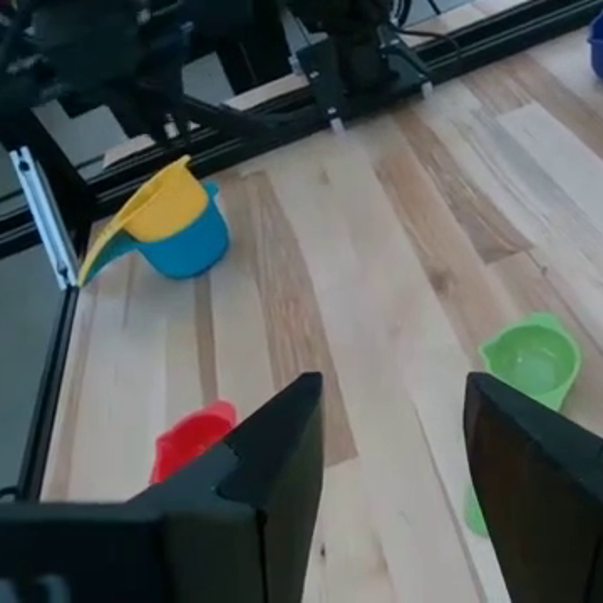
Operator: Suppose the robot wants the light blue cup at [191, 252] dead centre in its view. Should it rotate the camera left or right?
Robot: left
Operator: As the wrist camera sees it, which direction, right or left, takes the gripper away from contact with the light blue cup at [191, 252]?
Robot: right
